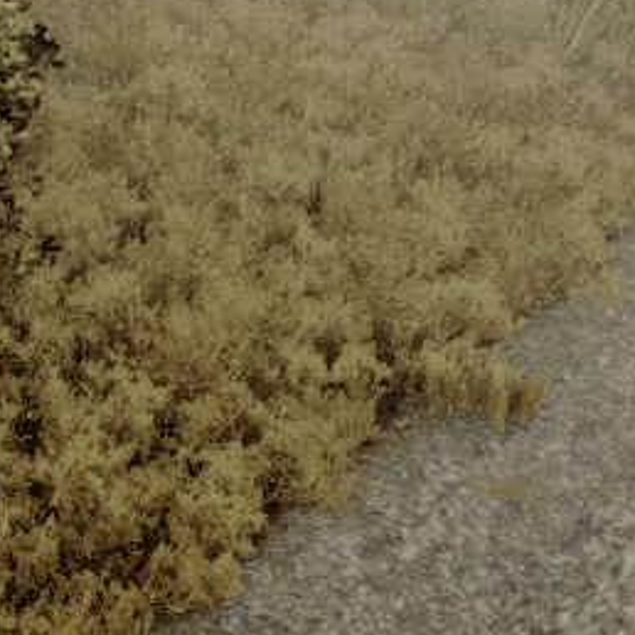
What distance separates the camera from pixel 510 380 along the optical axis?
17.1 feet

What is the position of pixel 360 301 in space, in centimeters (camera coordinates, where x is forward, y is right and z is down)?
(615, 27, -8)

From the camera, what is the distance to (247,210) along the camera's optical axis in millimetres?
6925

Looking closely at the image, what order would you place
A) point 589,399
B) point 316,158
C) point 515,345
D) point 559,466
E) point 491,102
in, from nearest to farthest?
point 559,466 → point 589,399 → point 515,345 → point 316,158 → point 491,102

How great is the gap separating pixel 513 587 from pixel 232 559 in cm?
149

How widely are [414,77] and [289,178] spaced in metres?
2.83

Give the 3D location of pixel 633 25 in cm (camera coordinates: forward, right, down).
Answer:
(1104, 342, -317)

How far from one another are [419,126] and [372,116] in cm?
59

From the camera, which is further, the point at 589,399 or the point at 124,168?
the point at 124,168

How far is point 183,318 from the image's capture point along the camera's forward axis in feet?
15.7

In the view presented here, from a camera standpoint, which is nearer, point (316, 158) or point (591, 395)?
point (591, 395)

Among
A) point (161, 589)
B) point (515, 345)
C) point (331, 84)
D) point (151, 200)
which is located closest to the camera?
point (161, 589)

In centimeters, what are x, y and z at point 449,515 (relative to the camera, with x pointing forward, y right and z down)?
(451, 71, 111)

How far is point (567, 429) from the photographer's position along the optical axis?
17.6ft

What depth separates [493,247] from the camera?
7.46 m

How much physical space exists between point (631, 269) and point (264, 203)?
296 centimetres

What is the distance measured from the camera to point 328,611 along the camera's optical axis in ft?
12.4

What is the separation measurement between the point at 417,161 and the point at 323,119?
987mm

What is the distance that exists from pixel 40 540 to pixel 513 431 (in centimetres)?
297

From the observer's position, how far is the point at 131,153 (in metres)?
6.93

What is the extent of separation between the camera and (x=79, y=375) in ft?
17.2

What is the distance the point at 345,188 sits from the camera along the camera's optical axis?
754 cm

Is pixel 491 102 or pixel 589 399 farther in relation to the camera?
pixel 491 102
